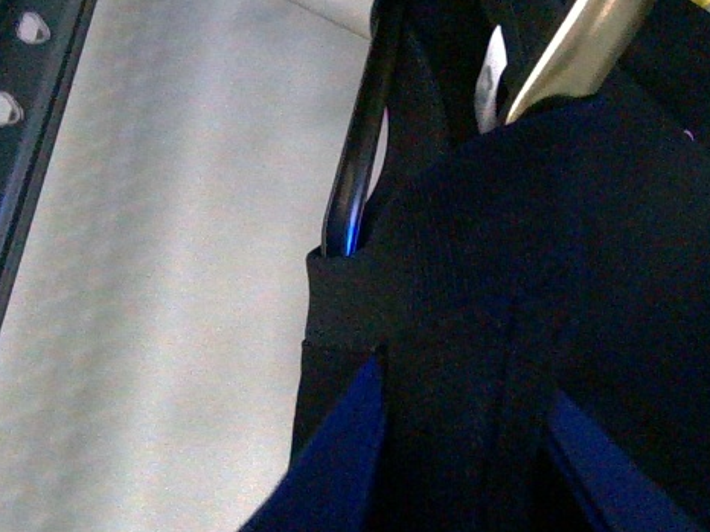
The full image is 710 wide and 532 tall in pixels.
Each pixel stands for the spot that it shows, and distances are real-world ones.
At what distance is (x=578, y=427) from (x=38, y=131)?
1.195ft

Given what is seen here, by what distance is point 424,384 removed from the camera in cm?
7.8

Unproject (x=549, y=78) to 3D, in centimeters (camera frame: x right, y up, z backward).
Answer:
(3.0, 2.9, -9.2)

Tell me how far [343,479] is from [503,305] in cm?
2.9

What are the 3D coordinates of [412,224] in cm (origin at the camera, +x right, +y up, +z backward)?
(0.9, 0.6, -9.0)

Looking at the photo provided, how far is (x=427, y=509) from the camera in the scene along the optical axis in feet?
0.24

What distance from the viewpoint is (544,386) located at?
76mm

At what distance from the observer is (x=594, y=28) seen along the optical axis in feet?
0.29

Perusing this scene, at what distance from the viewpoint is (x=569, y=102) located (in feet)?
0.30

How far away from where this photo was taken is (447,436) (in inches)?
2.92

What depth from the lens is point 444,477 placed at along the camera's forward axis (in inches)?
2.88

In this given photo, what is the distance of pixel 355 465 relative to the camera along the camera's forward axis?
0.07 m
